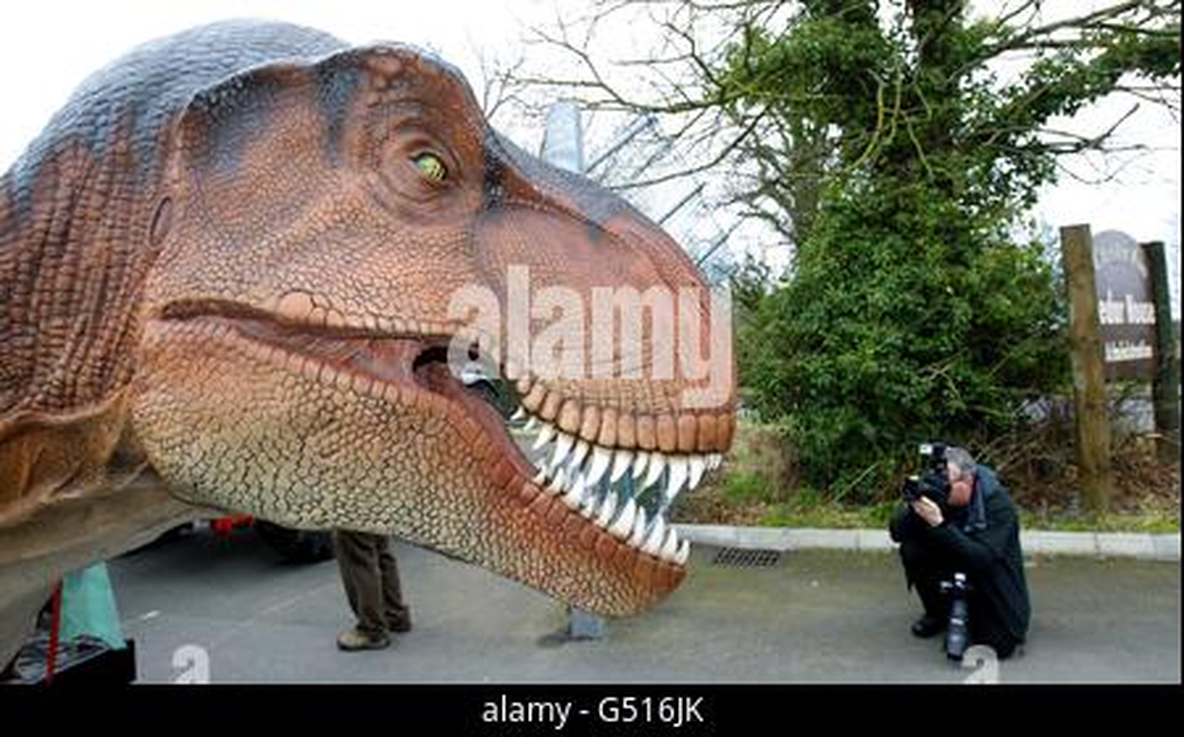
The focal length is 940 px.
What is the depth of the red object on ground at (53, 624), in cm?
279.5
